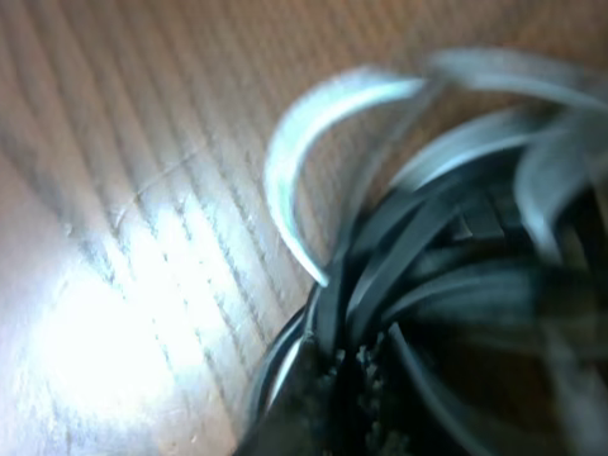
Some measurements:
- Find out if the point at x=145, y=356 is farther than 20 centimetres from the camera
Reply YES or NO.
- NO
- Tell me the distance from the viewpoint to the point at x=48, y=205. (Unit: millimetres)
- 117 millimetres or so.
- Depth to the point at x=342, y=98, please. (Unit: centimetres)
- I'd estimate 10.4 centimetres.
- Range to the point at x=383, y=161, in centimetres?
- 10.2 centimetres from the camera.
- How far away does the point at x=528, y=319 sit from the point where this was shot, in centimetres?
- I'd say 9.4 centimetres.
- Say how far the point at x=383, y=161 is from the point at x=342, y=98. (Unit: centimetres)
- About 1.9 centimetres apart.
